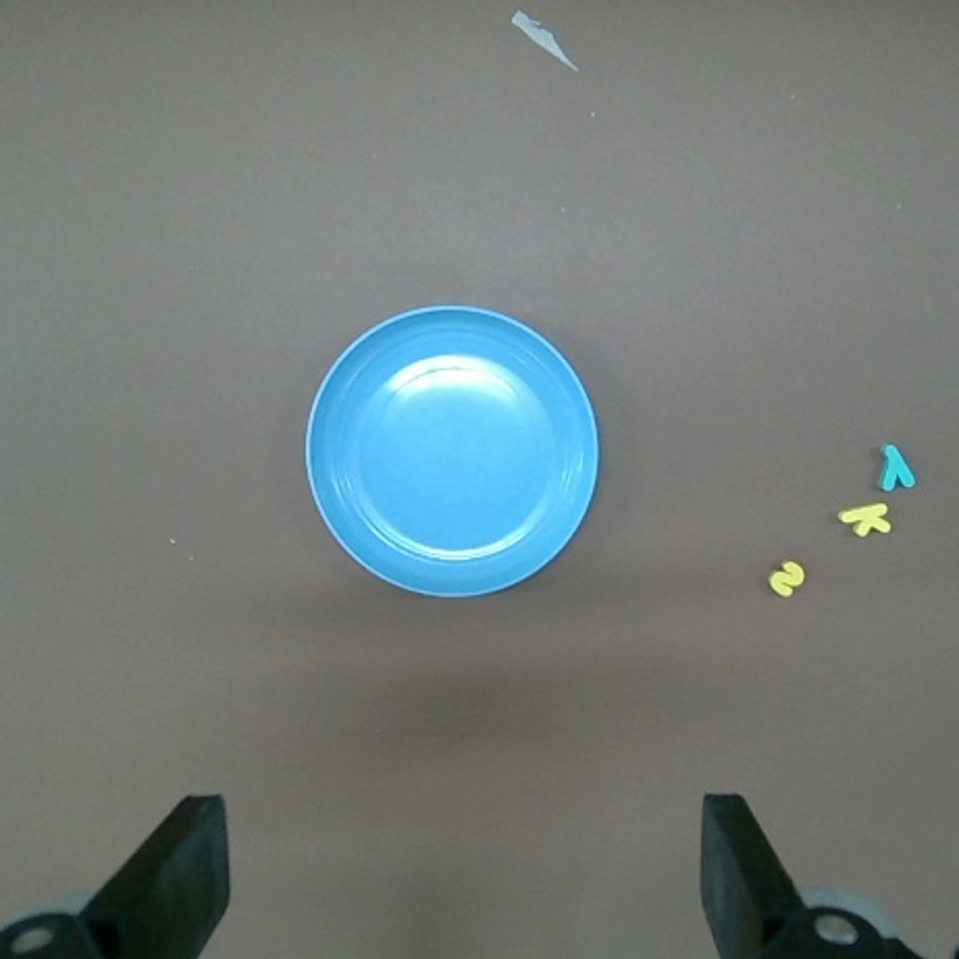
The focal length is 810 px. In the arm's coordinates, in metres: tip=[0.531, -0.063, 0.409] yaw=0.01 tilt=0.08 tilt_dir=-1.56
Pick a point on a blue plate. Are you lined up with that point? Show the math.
Blue plate: pixel (454, 452)
Spot straight below the gripper: (503, 501)
Error right in the picture ≈ -0.033 m
Error up in the picture ≈ 0.034 m
Picture right, in the arm's axes = (cos(yaw), sin(yaw)) = (cos(0.01), sin(0.01)) = (1.000, 0.010)
Picture up, in the arm's axes = (-sin(yaw), cos(yaw)) = (-0.010, 1.000)
Move = error right × picture right + error up × picture up = -0.033 × (1.000, 0.010) + 0.034 × (-0.010, 1.000) = (-0.033, 0.034) m
Target = tip + move = (0.531, -0.063) + (-0.033, 0.034) = (0.498, -0.029) m
Distance to move = √((-0.033)² + 0.034²) = 0.047 m
Lined up (within 0.02 m)? 0.047 ≥ 0.02, so no
